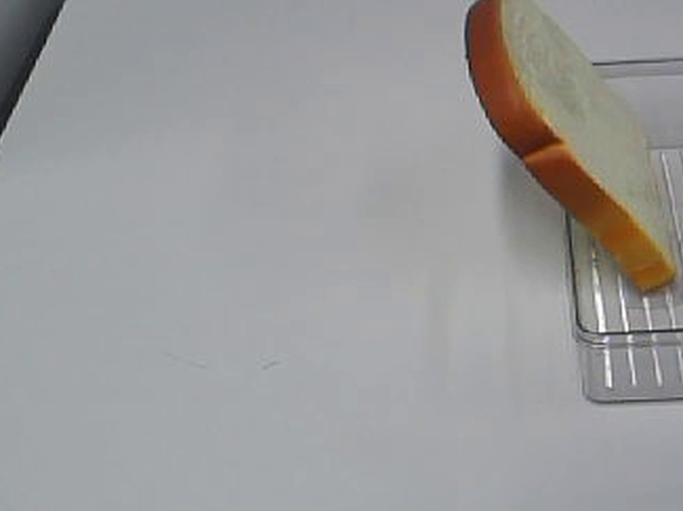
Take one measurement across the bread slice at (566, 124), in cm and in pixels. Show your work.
Actual span: about 14.1 cm
Edges: (469, 10), (671, 246)
Span in pixels = sqrt((671 - 469)^2 + (246 - 10)^2) = 311 px
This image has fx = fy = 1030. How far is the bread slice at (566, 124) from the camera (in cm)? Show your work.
Distance = focal length * actual span / span in pixels = 1030 * 14.1 / 311 = 46.7 cm
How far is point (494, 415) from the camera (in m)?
0.453
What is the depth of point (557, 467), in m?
0.433
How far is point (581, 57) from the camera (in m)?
0.501
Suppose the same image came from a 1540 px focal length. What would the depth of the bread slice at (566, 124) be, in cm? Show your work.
Distance = focal length * actual span / span in pixels = 1540 * 14.1 / 311 = 69.8 cm
